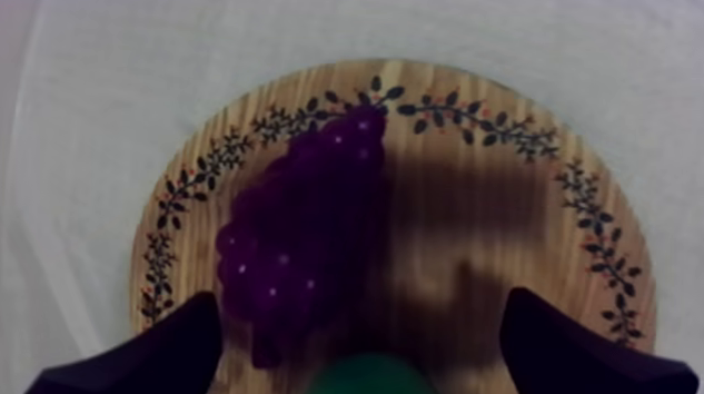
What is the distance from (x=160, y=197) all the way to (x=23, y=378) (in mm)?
279

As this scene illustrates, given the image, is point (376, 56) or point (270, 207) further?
point (376, 56)

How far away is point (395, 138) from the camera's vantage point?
0.214 m

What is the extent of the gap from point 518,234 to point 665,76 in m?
0.129

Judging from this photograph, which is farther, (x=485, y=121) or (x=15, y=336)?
(x=15, y=336)

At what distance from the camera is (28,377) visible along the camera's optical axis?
0.302 m

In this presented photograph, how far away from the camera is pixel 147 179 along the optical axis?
265 mm

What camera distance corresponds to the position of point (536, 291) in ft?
0.686

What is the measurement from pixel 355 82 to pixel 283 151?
0.171ft

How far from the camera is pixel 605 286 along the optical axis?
19.6 cm

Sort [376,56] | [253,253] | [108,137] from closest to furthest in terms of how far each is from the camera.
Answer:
[253,253], [376,56], [108,137]

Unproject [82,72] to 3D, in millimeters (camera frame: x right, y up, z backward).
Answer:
(-204, 95, -270)

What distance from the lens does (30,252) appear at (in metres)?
0.292

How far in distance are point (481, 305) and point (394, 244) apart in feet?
0.185

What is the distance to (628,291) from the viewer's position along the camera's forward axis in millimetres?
193

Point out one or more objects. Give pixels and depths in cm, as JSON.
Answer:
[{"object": "wooden board", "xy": [482, 215], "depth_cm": 21.0}]

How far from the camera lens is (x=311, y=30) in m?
0.231

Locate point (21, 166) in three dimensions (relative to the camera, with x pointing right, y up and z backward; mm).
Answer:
(-279, 27, -283)
